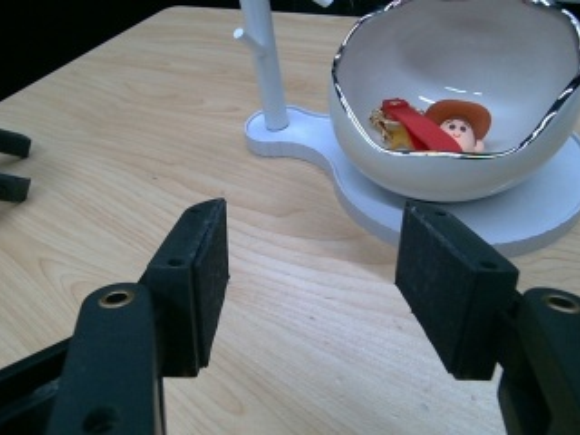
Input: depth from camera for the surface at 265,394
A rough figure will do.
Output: Somewhere near 20 cm.
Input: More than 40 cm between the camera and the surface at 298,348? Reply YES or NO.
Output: NO
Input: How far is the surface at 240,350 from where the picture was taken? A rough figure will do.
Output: Maybe 22 cm.
